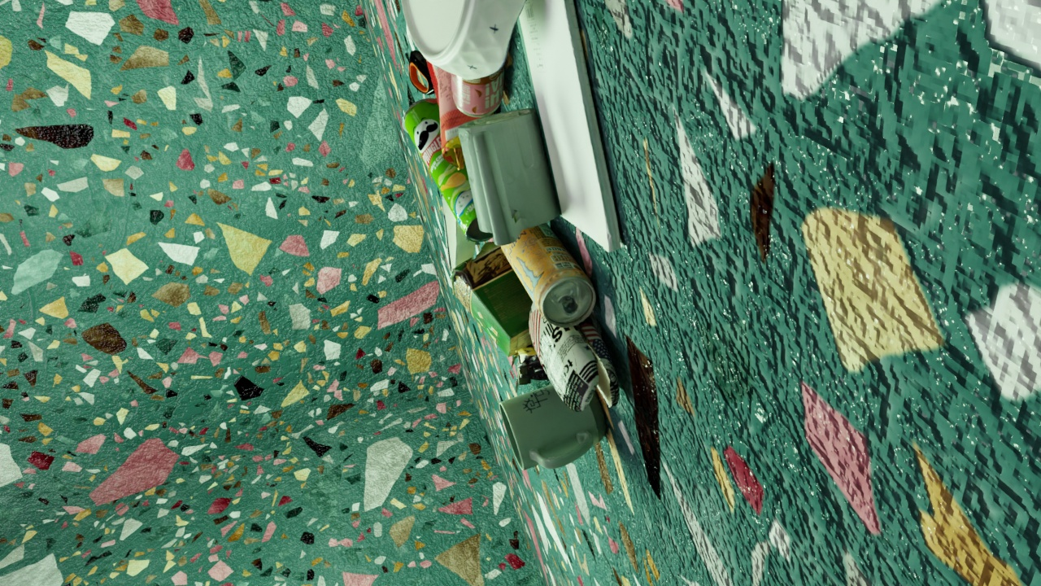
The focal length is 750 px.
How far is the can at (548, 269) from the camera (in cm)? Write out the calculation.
Edge pixels: (521, 232), (582, 321)
Physical size across the view ~ 11.0 cm
Size in pixels = sqrt((582 - 521)**2 + (321 - 232)**2) = 108 px
Depth = focal length * physical size / size in pixels = 750 * 11.0 / 108 = 76.4 cm
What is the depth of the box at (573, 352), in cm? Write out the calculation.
Edge pixels: (532, 306), (584, 409)
Physical size across the view ~ 11.7 cm
Size in pixels = sqrt((584 - 532)**2 + (409 - 306)**2) = 115 px
Depth = focal length * physical size / size in pixels = 750 * 11.7 / 115 = 76.3 cm
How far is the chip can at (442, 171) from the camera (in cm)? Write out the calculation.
Edge pixels: (416, 102), (478, 243)
Physical size across the view ~ 22.0 cm
Size in pixels = sqrt((478 - 416)**2 + (243 - 102)**2) = 154 px
Depth = focal length * physical size / size in pixels = 750 * 22.0 / 154 = 107.1 cm
